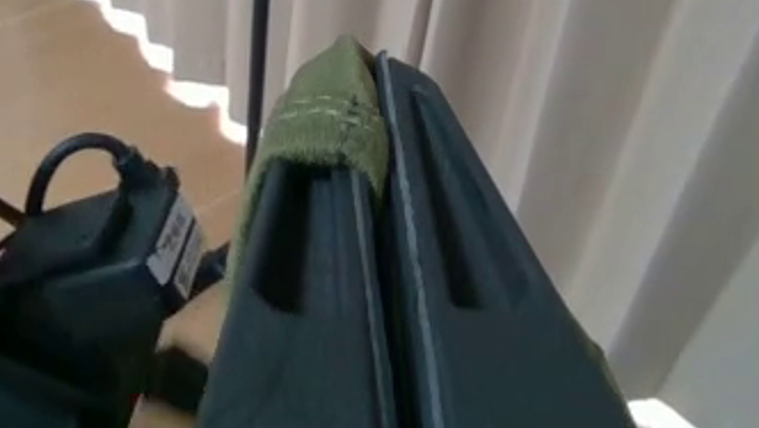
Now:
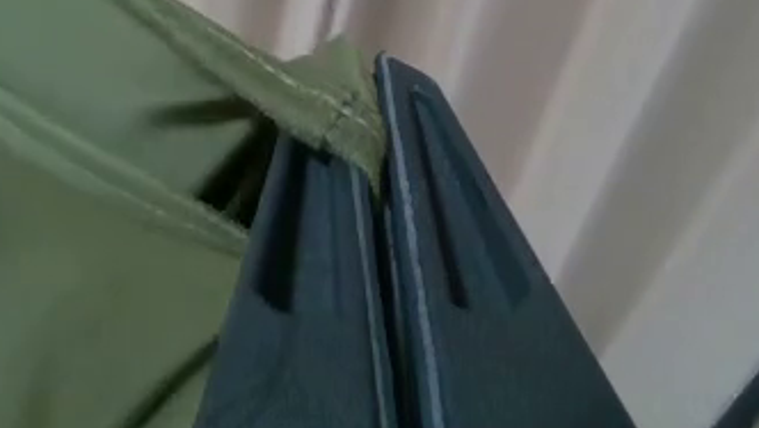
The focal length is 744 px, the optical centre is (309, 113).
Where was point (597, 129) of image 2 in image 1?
[717, 36]
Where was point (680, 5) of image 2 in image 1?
out of view
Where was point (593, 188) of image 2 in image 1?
[712, 99]
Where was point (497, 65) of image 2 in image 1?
out of view
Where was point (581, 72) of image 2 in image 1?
out of view
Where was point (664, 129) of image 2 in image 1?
out of view
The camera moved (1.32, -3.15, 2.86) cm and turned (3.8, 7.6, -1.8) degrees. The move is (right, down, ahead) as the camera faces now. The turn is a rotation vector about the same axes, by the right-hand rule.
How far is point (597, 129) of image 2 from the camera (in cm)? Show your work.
Match in image 1: (717, 36)
Lens distortion: small
Without the rotation = (717, 36) rotated by (-3.8, -7.6, 1.8) degrees = (597, 99)
Parallax in y = 99 - 129 = -30 px
Pixels from centre = 99 - 113 = -14 px
Depth = (focal length × move down - pixels from centre × move ahead) / parallax = (744 × (-3.15) - (-14) × 2.86) / (-30) = (-2343.6 - (-40.04)) / (-30) = -2303.56 / (-30) = 76.8 cm
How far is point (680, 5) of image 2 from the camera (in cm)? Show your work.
Match in image 1: out of view, so can't triangulate
Depth by eye ≈ 68.5 cm
